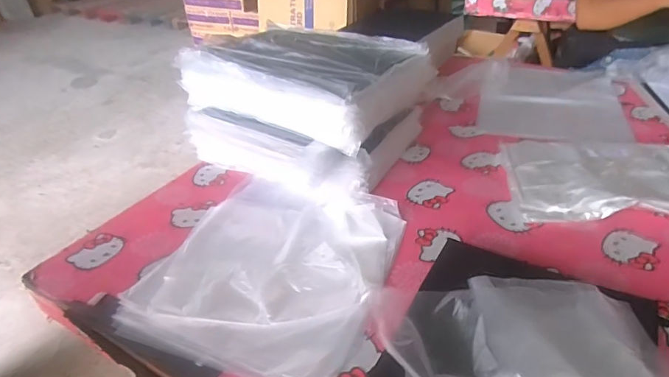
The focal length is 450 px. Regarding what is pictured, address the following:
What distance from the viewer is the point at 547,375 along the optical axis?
409 millimetres

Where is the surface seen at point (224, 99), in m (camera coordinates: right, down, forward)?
(-0.210, -0.170, 0.861)

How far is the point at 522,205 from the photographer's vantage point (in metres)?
0.76

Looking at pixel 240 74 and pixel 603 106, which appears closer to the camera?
pixel 240 74

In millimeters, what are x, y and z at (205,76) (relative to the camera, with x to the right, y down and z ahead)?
(-246, -213, 867)

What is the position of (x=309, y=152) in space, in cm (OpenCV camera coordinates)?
(-4.2, -6.0, 73.8)

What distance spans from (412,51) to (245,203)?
430 mm

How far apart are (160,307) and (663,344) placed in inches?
25.47

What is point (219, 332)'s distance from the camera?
58.3 centimetres

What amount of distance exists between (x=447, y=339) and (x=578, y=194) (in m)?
0.43

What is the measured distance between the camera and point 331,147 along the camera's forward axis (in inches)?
29.25

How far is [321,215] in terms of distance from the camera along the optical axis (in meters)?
0.78

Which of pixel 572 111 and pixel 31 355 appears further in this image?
pixel 31 355

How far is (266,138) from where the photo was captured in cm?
77.8

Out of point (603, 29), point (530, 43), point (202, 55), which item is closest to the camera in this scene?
point (202, 55)

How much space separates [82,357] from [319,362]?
1.43 m

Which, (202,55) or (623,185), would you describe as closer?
(623,185)

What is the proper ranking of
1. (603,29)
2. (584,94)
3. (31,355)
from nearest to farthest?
(584,94), (603,29), (31,355)

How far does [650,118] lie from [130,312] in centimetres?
114.0

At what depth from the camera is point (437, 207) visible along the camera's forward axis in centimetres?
79.6

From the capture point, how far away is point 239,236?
74.0cm

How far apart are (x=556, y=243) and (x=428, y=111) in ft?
1.65

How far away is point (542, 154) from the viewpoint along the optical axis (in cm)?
87.6
